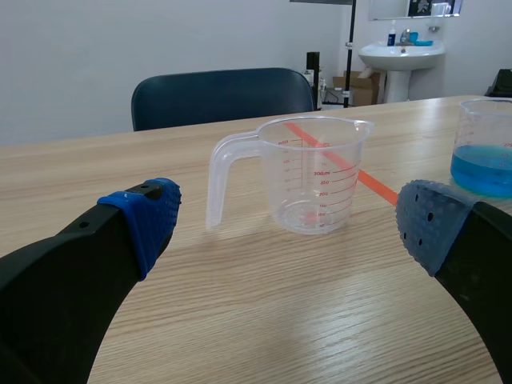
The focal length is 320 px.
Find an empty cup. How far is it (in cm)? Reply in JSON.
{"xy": [309, 172], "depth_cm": 23.4}
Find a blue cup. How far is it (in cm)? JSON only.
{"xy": [483, 151], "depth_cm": 30.9}
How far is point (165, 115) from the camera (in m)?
0.705
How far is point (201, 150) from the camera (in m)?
0.482
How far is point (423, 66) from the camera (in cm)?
215.4
